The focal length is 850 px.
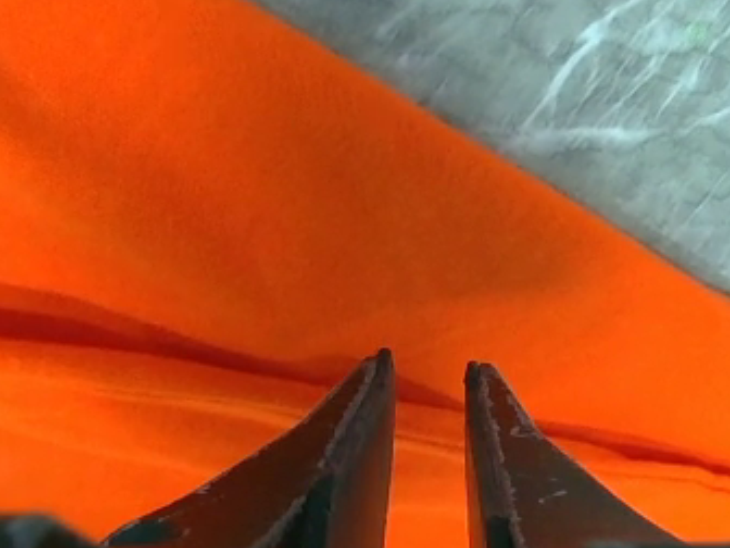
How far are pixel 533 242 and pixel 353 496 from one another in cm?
8.6

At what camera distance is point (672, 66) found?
0.521 feet

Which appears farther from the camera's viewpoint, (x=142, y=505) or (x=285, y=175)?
(x=142, y=505)

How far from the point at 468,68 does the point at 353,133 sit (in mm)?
24

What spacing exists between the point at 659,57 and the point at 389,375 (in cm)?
8.0

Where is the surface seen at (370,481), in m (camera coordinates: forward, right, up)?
(0.111, 0.001, -0.027)

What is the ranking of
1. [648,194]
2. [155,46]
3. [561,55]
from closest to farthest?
[155,46] < [561,55] < [648,194]

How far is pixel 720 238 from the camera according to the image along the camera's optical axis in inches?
7.43

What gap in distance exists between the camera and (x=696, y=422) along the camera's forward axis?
0.692ft

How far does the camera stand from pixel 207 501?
8.7cm

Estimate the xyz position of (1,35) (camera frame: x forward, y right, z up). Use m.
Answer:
(0.122, -0.050, 0.033)

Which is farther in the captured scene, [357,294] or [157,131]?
[357,294]

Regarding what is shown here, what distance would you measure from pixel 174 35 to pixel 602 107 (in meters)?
0.080

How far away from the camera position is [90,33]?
0.126 meters

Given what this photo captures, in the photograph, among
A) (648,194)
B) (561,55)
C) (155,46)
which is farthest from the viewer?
(648,194)

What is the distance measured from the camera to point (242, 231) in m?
0.151

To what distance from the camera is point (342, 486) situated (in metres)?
0.091

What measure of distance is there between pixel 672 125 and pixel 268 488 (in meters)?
0.118

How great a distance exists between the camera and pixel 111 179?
138 mm

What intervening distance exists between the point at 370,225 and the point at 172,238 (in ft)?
0.114

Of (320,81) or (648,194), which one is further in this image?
(648,194)

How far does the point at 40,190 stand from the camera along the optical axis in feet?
0.447

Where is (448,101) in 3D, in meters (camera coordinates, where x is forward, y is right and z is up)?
(0.151, 0.015, 0.031)
